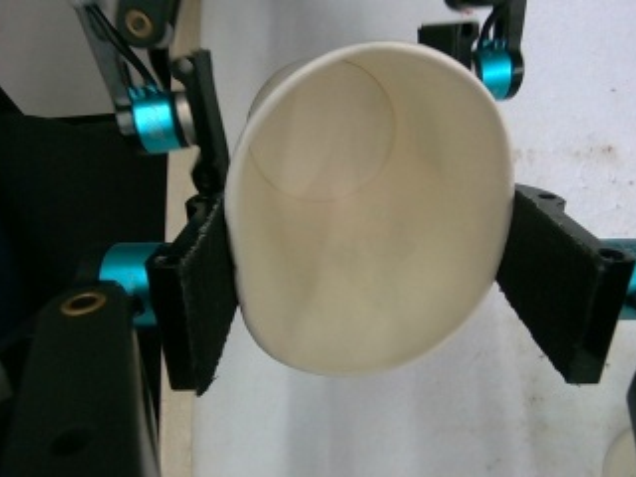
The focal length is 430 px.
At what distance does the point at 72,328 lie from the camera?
6.5cm

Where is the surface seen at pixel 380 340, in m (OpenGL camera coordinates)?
(0.016, -0.025, -0.106)

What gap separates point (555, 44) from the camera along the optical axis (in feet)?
0.77

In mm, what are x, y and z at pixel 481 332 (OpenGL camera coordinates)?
(73, -42, -190)

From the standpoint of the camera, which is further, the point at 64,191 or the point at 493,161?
the point at 64,191

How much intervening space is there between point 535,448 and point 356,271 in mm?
124

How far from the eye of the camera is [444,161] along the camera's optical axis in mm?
113

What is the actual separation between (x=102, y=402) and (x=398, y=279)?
8.3 centimetres

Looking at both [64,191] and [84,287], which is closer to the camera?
[84,287]

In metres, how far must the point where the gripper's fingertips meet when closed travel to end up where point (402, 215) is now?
0.03

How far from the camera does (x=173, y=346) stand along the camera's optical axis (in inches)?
2.94

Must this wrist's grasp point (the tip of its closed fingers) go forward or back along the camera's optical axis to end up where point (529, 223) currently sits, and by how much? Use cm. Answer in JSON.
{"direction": "back", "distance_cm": 2.1}

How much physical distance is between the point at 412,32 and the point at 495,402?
0.19 meters

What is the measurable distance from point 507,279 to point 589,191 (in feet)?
0.48

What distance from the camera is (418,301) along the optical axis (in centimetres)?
11.3

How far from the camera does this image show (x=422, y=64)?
86 millimetres

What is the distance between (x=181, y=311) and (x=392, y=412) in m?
0.14

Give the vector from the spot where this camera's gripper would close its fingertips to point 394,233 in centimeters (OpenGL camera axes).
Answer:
(1.0, 0.8, -1.9)

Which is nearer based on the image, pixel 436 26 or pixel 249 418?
pixel 436 26

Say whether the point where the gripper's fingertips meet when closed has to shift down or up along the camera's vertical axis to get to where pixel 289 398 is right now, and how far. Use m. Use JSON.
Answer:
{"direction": "down", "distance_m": 0.061}

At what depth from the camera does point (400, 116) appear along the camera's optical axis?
128mm

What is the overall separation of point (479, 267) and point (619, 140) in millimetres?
176

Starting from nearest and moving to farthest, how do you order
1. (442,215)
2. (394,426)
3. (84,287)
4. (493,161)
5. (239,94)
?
(84,287) < (493,161) < (442,215) < (394,426) < (239,94)

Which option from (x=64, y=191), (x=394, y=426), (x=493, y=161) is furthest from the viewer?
(x=64, y=191)

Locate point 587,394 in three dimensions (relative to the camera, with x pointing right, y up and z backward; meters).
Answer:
(0.118, -0.068, -0.183)

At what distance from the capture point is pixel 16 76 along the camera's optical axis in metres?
0.94

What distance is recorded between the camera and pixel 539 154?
0.22 m
